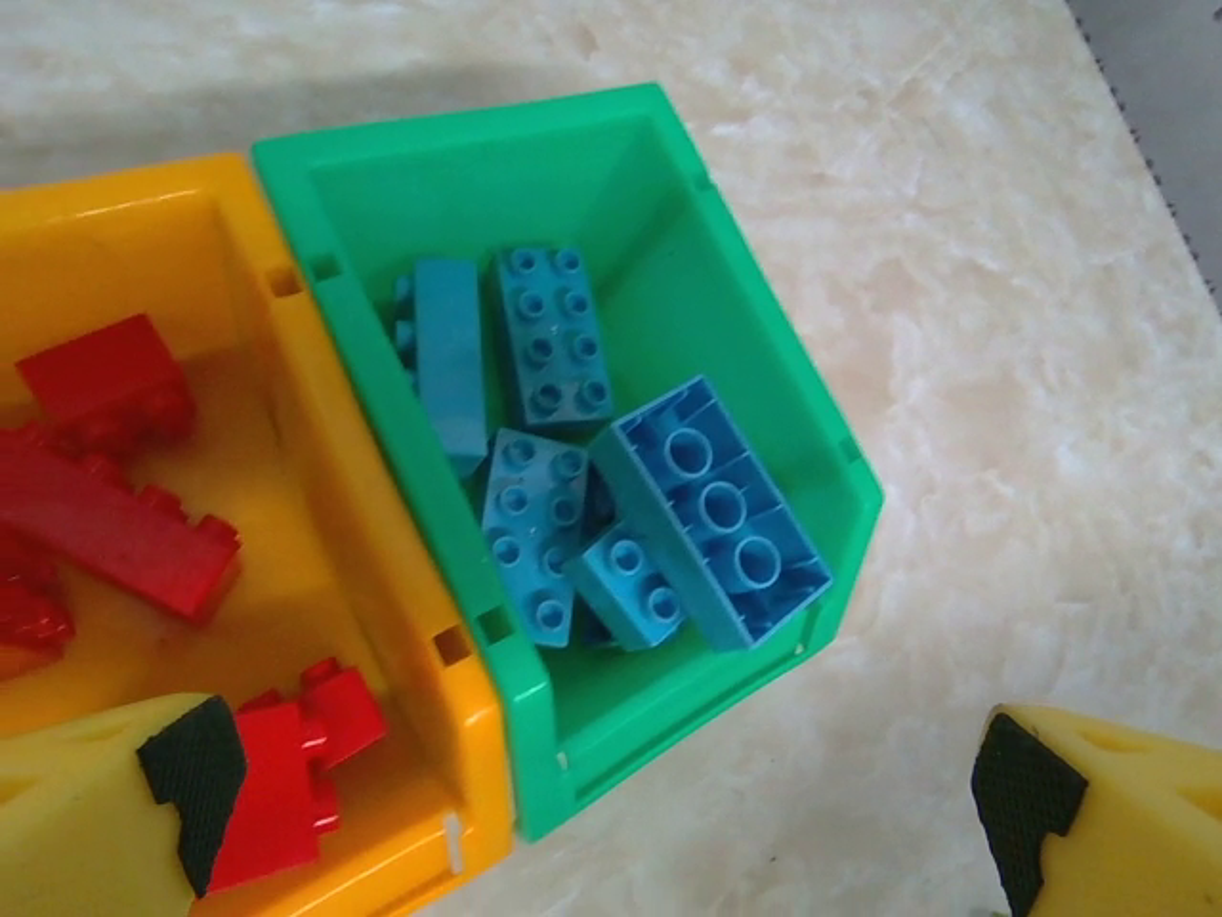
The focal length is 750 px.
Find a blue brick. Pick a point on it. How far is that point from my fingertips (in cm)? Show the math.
Where the fingertips would meet: pixel (604, 739), depth ≈ 9.4 cm
Blue brick: pixel (715, 524), depth ≈ 18.5 cm
Forward = object depth − fingertip depth = 18.5 − 9.4 = 9.1 cm
Right of the fingertips ≈ 2.8 cm
Down from the fingertips ≈ -2.0 cm
Distance = √(forward² + right² + down²) = √(9.1² + 2.8² + (-2.0)²) = 9.7 cm
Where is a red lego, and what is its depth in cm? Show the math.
Pixel: (111, 392)
Edge pixels: (86, 336), (132, 451)
Size in pixels = √((132 − 86)² + (451 − 336)²) = 124 px
Real size ≈ 3.2 cm
Depth = focal length × real size ÷ size in pixels = 750 × 3.2 ÷ 124 = 19.4 cm
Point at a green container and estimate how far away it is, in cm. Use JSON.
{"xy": [600, 172], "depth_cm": 23.5}
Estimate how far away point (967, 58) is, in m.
0.429
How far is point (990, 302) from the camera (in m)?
0.375
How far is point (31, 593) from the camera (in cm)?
17.1
